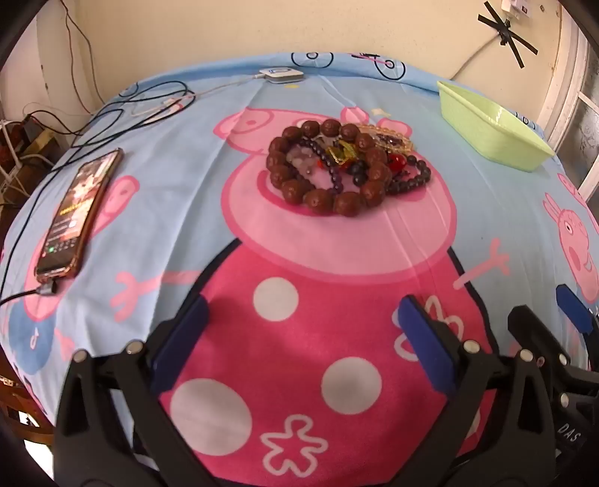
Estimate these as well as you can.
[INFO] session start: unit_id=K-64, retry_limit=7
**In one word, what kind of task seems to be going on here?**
Manipulation

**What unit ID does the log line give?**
The unit ID in the log line is K-64.

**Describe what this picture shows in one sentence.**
Two black gripper arms with blue pads reach over a table with a cartoon pig tablecloth, on which there are beaded strands, a phone with a lit screen, cables and a light green plastic container.

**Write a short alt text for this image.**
Robot grippers over a cartoon-covered table holding beads, a phone and a green container.

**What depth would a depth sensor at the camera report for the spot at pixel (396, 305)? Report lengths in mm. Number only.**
112

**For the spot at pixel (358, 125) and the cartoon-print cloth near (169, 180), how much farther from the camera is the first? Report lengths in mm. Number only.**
43

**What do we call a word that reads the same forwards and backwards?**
A word that reads the same in both directions is called a palindrome.

